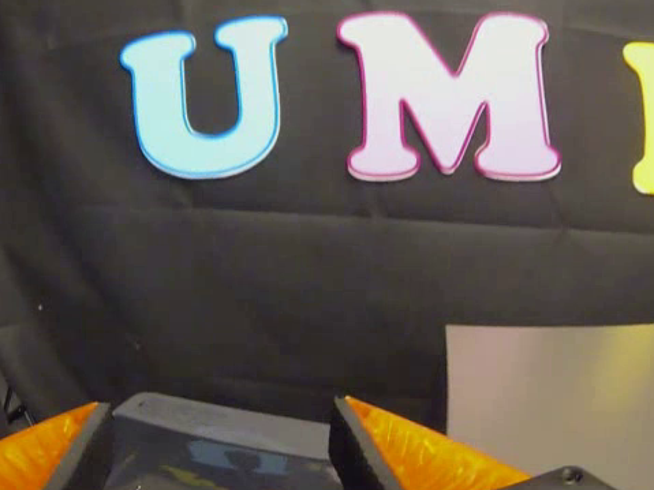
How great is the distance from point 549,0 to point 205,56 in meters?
0.630

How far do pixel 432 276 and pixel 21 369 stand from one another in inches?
40.77

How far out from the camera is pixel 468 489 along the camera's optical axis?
0.296 feet

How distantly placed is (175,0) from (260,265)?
596 mm

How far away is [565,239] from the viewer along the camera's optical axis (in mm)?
686

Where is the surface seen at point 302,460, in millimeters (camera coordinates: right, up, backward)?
(-15, -284, -462)

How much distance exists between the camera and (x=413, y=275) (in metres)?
0.747

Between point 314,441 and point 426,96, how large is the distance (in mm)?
591

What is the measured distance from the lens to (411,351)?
30.56 inches

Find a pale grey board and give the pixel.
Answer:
[609, 404]

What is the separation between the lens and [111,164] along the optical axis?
79.5 centimetres

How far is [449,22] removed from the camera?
0.630m

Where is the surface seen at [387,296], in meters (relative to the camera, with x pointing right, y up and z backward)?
(0.105, -0.101, -0.763)

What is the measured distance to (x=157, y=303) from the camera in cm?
85.6

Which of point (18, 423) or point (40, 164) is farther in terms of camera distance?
point (18, 423)

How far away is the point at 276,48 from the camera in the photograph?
0.687 metres

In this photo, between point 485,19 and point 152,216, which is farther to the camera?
point 152,216

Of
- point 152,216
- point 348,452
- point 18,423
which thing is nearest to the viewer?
point 348,452
